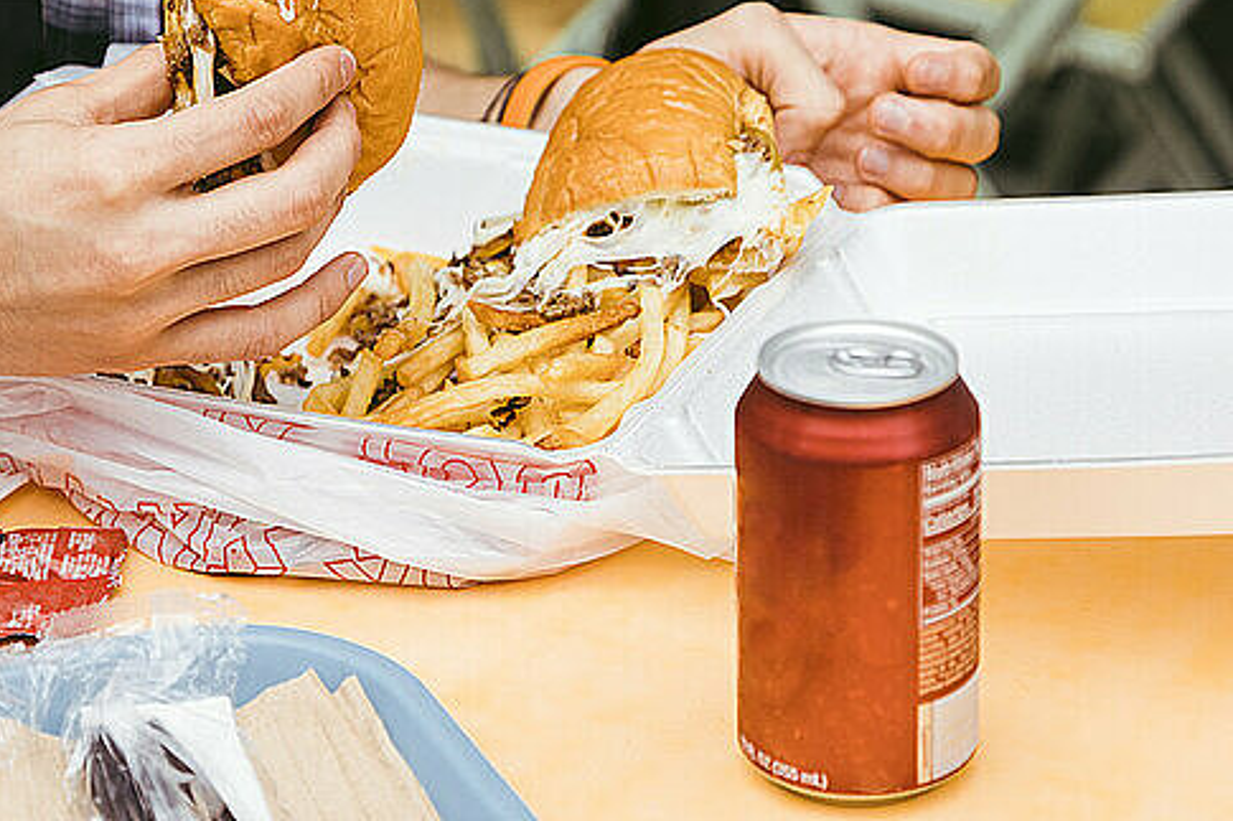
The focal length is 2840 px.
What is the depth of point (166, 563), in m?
0.874
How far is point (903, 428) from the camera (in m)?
0.691
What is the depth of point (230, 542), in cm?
86.8
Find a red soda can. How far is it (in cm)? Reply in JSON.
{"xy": [858, 563], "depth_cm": 70.0}
